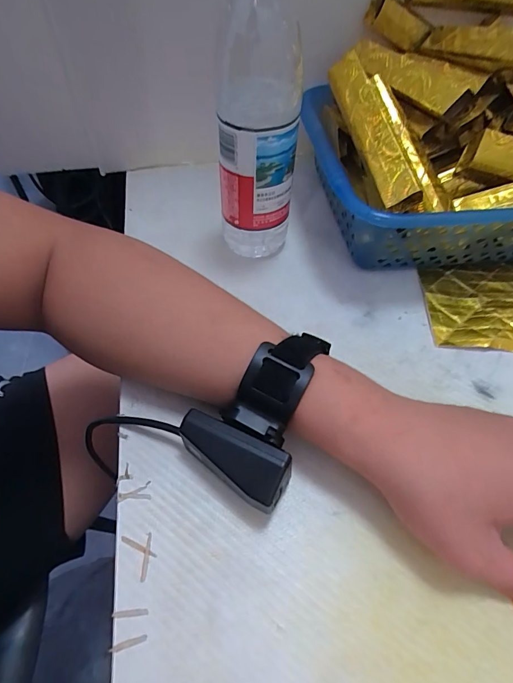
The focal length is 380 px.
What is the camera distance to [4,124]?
1.251 feet

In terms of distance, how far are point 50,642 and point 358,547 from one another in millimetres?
883

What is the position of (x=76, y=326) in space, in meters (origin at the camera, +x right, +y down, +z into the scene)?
(-0.122, -0.011, 0.258)

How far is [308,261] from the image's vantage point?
0.365 meters

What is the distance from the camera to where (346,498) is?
0.247 metres

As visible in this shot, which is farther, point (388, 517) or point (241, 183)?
point (241, 183)

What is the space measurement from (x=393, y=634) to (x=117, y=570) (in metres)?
0.151

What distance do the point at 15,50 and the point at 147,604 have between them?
389mm

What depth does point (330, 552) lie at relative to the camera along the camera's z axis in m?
0.229

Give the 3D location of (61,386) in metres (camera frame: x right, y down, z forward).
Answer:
(-0.239, 0.054, 0.472)

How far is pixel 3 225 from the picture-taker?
23.7 centimetres

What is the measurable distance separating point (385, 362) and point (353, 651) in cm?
18.2

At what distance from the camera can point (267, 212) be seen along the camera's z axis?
1.055ft

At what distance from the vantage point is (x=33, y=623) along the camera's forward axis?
0.466 meters

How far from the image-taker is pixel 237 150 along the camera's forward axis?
10.89 inches

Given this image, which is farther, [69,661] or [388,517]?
[69,661]

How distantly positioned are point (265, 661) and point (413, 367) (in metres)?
0.210

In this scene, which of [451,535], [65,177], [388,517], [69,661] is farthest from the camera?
[69,661]

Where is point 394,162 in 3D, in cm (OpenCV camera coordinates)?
(10.1, -13.1, 27.2)

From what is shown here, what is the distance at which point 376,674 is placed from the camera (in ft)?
0.657

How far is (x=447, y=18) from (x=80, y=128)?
37.5 centimetres

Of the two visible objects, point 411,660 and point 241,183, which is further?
point 241,183

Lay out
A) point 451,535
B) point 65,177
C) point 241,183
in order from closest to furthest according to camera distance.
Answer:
1. point 451,535
2. point 241,183
3. point 65,177
